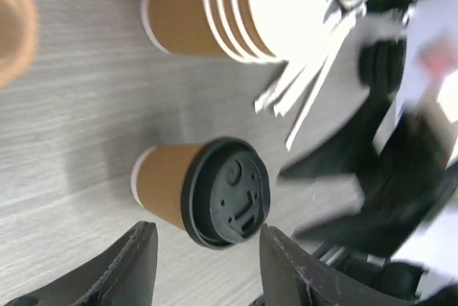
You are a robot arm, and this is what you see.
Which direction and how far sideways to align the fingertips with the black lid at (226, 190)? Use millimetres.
Right by 12 mm
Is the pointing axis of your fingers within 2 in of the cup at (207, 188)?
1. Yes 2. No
2
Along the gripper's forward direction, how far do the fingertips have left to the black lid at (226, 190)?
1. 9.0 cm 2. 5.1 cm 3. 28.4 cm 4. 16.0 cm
1
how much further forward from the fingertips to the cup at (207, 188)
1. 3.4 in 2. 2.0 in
1
